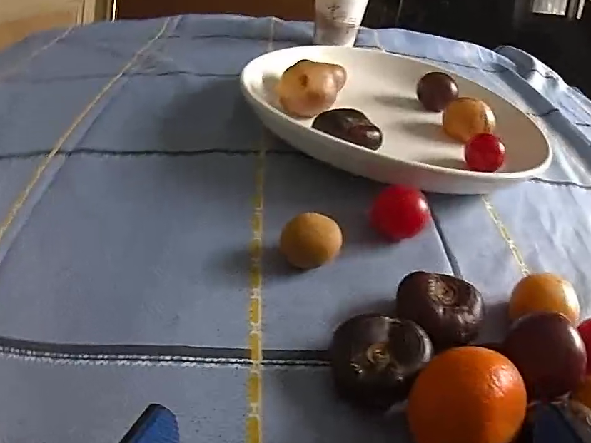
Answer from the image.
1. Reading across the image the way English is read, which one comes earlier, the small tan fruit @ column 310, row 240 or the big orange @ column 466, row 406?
the small tan fruit
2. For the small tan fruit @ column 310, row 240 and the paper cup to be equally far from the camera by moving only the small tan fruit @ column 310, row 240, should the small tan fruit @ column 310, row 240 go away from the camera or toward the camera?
away from the camera
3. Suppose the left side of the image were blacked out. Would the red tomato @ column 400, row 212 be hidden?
no
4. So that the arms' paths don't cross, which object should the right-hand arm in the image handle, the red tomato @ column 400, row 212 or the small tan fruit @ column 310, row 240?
the red tomato
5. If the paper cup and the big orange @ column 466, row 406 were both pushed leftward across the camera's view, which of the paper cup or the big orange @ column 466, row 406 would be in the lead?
the paper cup
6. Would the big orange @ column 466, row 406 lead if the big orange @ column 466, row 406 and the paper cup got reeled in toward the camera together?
yes
